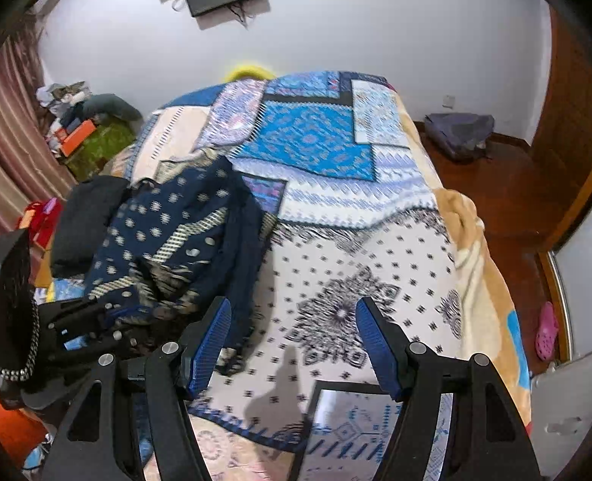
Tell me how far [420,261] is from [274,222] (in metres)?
0.189

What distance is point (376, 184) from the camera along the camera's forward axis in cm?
36.5

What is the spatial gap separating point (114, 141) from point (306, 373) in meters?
1.781

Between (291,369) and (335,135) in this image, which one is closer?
(291,369)

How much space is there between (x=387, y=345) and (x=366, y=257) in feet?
0.541

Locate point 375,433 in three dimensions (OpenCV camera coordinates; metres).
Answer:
(0.053, 0.126, 0.108)

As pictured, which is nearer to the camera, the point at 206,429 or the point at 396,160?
the point at 206,429

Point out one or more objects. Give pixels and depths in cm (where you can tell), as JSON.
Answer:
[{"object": "grey bag", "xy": [460, 132], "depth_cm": 93.2}, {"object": "wooden floor", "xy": [506, 204]}, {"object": "pink shoe", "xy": [545, 331]}, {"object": "dark screen", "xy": [218, 1]}, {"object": "garment", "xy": [175, 239], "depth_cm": 21.5}, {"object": "black cloth", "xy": [86, 219]}]

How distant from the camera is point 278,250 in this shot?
288 mm

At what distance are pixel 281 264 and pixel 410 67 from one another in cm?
139.6

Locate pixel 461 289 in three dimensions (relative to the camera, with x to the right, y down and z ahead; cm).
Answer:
(17.2, 4.9, 19.4)

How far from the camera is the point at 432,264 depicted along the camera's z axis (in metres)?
0.199

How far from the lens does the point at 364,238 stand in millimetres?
274

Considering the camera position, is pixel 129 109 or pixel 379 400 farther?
pixel 129 109

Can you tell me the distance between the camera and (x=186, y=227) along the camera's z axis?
8.69 inches

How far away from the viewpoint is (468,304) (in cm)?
18.3

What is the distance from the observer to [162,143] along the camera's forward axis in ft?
1.650

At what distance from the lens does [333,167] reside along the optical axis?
1.321ft
